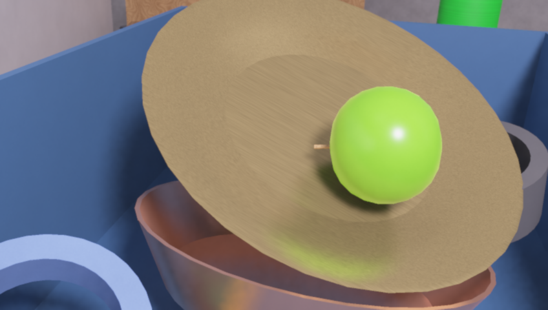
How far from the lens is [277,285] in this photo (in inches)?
14.51

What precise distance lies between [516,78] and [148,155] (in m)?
0.395

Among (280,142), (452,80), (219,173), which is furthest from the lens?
(452,80)

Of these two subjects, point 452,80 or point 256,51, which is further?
point 452,80

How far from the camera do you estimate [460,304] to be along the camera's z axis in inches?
11.26

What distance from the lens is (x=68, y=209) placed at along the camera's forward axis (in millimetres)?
419

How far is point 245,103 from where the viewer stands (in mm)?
369

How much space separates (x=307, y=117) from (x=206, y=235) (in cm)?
13.2

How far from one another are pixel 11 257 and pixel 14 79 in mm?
124

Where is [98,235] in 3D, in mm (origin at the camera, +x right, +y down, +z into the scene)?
(-152, 70, 473)

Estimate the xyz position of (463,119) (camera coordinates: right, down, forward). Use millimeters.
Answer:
(143, -27, 414)

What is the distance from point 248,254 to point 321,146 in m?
0.124

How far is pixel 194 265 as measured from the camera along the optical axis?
0.917 ft

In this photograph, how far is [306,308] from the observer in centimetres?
26.3

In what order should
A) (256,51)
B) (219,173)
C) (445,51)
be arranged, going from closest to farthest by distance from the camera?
(219,173) → (256,51) → (445,51)

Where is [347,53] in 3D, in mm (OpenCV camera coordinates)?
(59, -81, 438)

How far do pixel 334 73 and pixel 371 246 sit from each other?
0.157 meters

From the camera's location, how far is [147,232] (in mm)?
308

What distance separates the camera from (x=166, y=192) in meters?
0.409

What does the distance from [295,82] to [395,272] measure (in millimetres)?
164

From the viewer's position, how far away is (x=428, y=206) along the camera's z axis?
35.6 centimetres

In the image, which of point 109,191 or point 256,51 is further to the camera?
point 109,191
